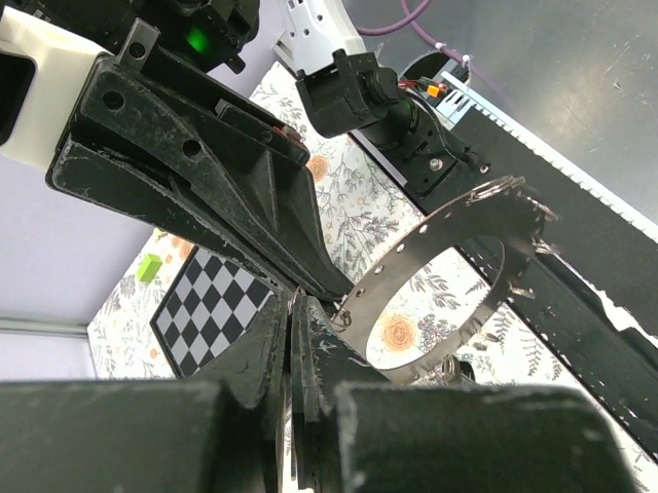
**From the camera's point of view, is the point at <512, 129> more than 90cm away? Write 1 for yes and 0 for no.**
0

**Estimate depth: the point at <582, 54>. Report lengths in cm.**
Maybe 44.3cm.

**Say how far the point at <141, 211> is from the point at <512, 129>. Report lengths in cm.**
Close to 40.8cm.

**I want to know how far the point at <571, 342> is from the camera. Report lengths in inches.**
Roughly 15.6in.

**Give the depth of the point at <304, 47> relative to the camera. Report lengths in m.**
Its depth is about 0.435m.

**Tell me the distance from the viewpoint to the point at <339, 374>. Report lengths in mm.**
Its depth is about 81mm.

